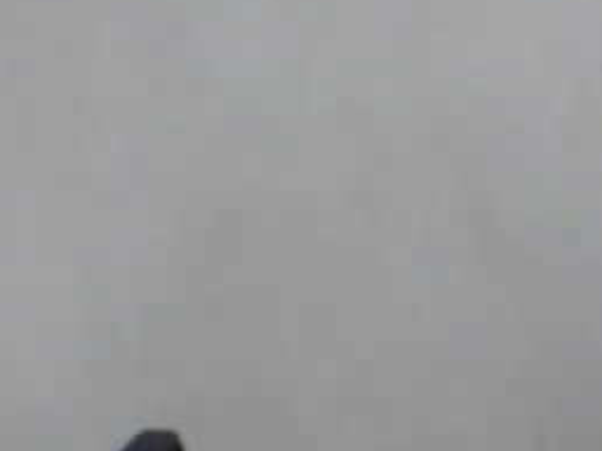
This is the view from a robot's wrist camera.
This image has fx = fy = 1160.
- Taking 10 centimetres as the threshold, is point (478, 381) beyond it from the camera? Answer yes or no.
- Yes
- How far off is point (574, 419) from whoever took this picture? I need it in centimetres. No need to be exact.
- Around 23 centimetres
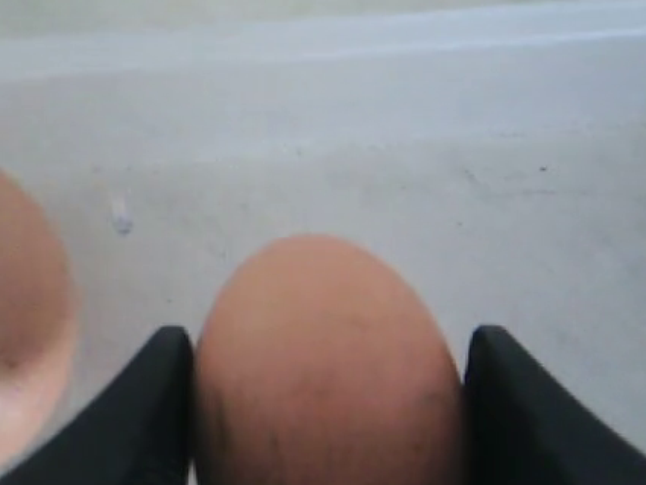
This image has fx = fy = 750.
- Taking 30 centimetres as the threshold, is point (395, 269) beyond it from the camera? Answer yes or no.
- No
- How far off is point (231, 402) from whoever took this picture? I need it in centimetres. No need to be exact.
- Around 10 centimetres
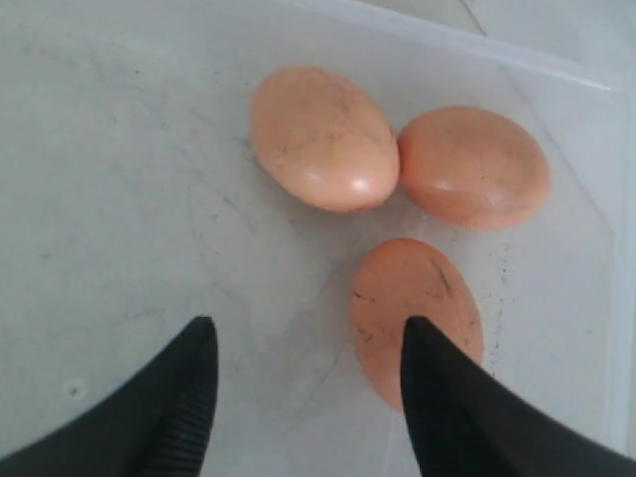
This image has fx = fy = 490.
- Taking 10 centimetres as the threshold, is point (425, 85) beyond it from the camera? Answer yes or no.
- Yes
- How far off is point (623, 315) from whoever took this picture? I need it in centimetres. No need to be exact.
- Around 22 centimetres
